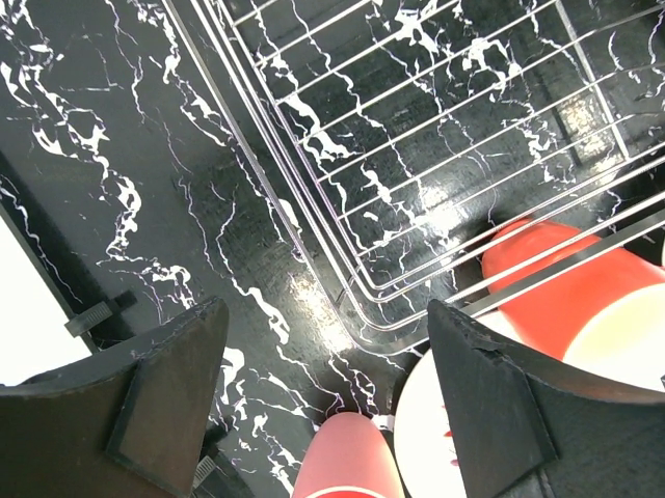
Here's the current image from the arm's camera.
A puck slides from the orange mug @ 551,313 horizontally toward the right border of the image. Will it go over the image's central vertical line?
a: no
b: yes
a
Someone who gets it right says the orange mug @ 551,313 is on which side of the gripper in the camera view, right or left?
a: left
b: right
b
